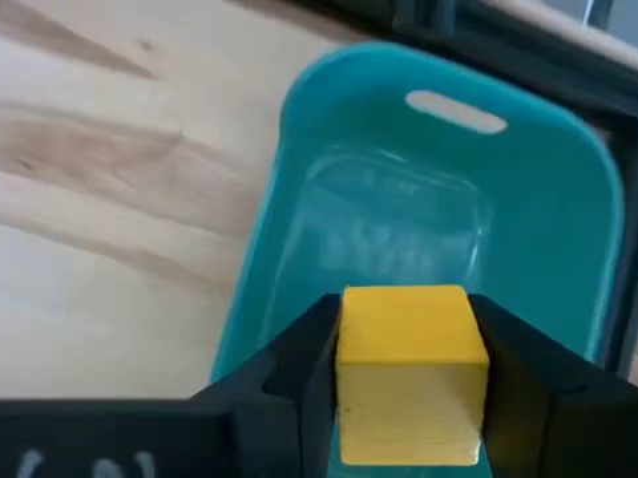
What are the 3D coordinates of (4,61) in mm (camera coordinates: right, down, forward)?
(-110, -63, 161)

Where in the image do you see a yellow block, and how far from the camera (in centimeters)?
(410, 348), 8.2 centimeters

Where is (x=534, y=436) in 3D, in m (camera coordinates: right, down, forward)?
(0.033, 0.030, 0.063)

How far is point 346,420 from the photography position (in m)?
0.087

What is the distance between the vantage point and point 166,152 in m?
0.166

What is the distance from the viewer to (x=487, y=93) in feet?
0.407

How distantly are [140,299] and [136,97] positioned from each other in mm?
75

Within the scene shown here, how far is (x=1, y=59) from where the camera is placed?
6.34 inches

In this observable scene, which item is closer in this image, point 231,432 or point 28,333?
point 231,432

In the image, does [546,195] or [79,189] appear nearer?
[546,195]

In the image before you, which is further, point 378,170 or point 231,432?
point 378,170

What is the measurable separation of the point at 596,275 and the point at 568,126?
46mm

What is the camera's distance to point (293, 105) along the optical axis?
11.9 cm

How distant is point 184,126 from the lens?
0.167 meters

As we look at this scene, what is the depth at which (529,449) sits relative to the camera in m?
0.064

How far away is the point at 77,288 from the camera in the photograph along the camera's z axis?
161 mm

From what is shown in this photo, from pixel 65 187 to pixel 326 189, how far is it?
0.309 feet

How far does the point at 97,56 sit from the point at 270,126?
0.067 meters
